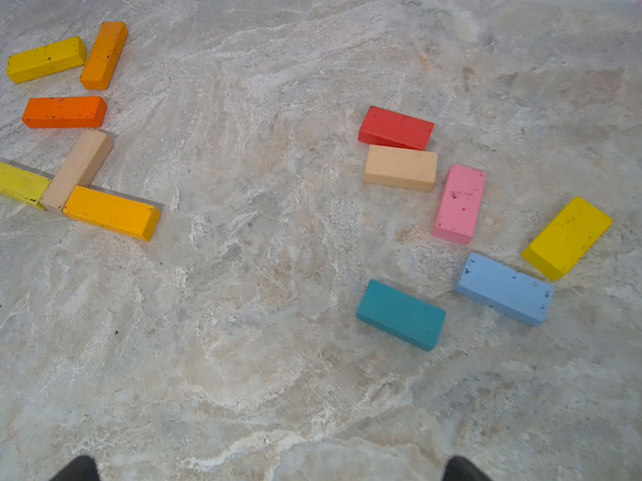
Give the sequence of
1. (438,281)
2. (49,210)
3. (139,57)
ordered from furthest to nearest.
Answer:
1. (139,57)
2. (49,210)
3. (438,281)

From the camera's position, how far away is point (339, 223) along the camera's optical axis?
0.333 metres

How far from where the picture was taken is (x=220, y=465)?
0.251 m

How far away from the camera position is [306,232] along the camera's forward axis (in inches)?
12.94

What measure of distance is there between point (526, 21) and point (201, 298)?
425 millimetres

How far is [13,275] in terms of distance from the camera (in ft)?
1.019

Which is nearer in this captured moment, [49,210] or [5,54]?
[49,210]

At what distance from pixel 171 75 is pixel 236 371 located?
31.9 centimetres

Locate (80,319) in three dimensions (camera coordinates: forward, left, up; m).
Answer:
(0.294, 0.213, -0.065)

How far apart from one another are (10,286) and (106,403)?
151mm

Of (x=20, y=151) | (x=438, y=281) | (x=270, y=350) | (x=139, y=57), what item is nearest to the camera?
(x=270, y=350)

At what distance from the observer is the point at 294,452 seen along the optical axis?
0.841ft

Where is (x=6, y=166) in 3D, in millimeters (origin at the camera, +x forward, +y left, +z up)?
(346, 327, 72)

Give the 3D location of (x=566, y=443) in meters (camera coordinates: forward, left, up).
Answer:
(0.264, -0.164, -0.130)

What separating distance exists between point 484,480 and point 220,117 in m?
0.374

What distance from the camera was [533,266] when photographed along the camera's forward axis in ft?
1.031

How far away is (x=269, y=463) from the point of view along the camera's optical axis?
253 millimetres

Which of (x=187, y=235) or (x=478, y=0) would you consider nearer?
(x=187, y=235)

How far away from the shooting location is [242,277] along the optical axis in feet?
1.020

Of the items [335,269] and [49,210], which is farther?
[49,210]

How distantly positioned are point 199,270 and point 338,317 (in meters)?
0.127

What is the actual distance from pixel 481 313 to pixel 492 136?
16.1 centimetres

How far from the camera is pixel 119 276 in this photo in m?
0.310
